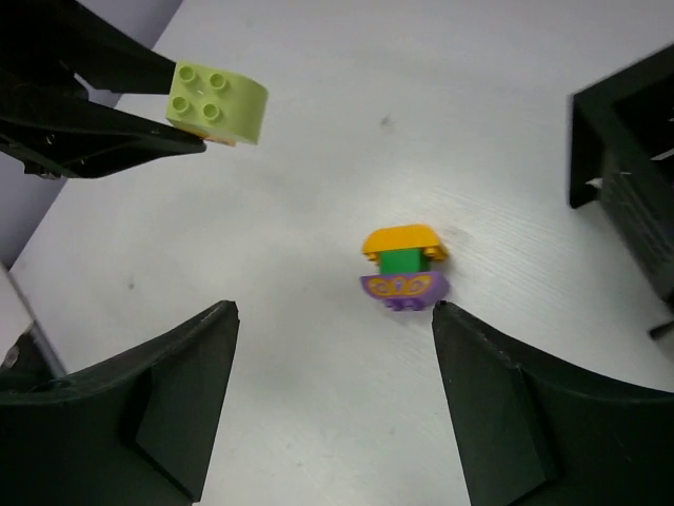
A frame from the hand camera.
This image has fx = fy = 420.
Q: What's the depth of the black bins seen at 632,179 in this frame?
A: 17.7 cm
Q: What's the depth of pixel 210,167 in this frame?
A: 50.5 cm
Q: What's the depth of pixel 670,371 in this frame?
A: 24.7 cm
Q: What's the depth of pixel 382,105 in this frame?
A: 41.1 cm
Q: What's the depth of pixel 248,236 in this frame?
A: 44.0 cm
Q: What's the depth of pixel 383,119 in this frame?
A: 40.5 cm
